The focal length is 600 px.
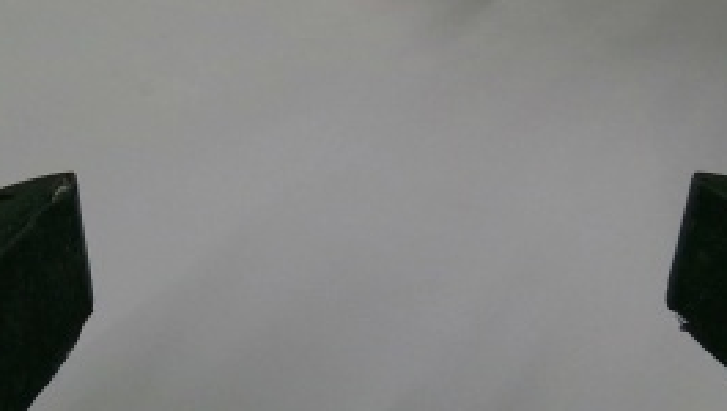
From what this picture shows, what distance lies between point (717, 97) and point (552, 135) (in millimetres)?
83

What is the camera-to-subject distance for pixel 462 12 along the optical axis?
0.983 feet

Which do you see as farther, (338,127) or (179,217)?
(338,127)

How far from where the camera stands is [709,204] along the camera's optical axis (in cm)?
8.9

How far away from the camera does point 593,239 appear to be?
20.2 centimetres

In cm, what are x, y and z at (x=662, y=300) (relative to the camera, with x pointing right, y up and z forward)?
(9.2, -2.9, 18.7)

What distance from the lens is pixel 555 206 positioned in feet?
0.69

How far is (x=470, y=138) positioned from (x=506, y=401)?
107 mm

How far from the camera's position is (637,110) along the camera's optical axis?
251mm

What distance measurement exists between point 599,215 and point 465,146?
0.05 metres

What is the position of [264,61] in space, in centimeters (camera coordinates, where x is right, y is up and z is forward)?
(-4.4, 6.4, 26.3)

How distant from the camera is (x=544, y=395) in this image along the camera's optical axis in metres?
0.16

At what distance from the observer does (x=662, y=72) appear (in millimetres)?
271

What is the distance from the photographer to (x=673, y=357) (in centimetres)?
17.3

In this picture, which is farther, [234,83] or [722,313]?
[234,83]

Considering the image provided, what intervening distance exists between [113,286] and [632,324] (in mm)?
156

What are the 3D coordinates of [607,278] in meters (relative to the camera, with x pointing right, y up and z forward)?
(0.077, -0.023, 0.191)

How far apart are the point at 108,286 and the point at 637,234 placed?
173 millimetres

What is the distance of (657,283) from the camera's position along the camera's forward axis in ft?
0.63

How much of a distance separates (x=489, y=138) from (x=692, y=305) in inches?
5.76

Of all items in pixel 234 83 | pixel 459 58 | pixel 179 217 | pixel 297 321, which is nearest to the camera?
pixel 297 321

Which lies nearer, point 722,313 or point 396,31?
point 722,313

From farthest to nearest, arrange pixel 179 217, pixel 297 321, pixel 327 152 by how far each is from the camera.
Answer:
pixel 327 152 > pixel 179 217 > pixel 297 321
